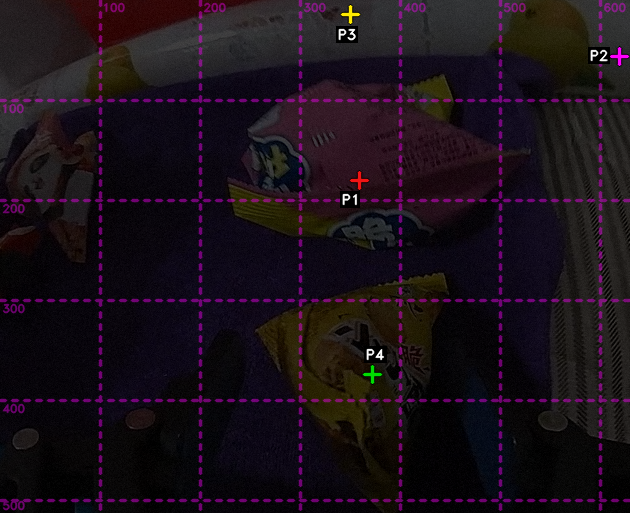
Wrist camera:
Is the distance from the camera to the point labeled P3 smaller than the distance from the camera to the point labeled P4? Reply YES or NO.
NO.
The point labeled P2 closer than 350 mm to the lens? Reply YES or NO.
YES.
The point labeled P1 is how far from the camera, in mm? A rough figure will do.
125
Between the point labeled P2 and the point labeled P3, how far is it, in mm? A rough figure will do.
137
